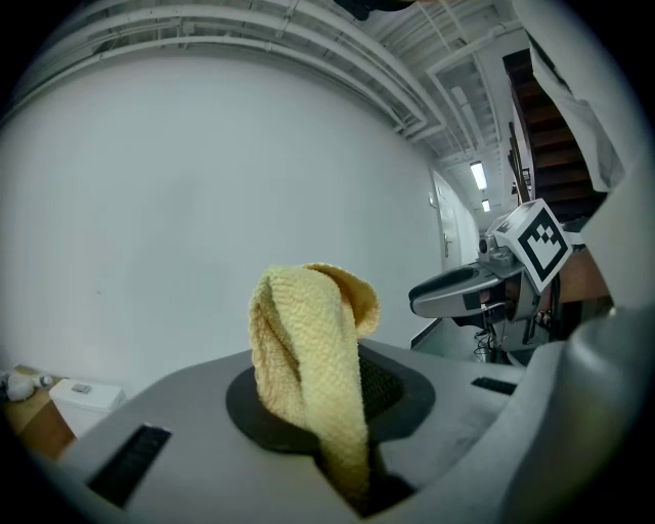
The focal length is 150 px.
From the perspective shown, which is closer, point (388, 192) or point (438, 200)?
point (388, 192)

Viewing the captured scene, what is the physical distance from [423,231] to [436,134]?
150.3cm

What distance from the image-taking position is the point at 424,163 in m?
1.682

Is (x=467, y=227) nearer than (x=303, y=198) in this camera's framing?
No

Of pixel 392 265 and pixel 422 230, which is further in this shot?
pixel 422 230

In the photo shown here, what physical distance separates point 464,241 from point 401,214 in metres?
2.489

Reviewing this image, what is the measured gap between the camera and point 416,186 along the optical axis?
1439 mm

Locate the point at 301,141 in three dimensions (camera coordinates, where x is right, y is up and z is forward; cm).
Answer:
(-14.6, 68.3, 74.4)

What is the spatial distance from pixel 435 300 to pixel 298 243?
2.094 feet

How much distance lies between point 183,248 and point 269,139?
2.146ft

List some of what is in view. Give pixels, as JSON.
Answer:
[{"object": "folded yellow cloth", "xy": [312, 363]}]

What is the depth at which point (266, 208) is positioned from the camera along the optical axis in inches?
25.25

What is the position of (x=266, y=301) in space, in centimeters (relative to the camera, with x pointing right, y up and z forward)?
(-2.9, -1.9, 7.1)

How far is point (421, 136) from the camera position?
1.384 metres

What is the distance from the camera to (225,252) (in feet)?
1.793

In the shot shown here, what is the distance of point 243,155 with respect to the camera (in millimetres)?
579

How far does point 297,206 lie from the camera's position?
721mm

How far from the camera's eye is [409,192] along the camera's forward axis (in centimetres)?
134.2
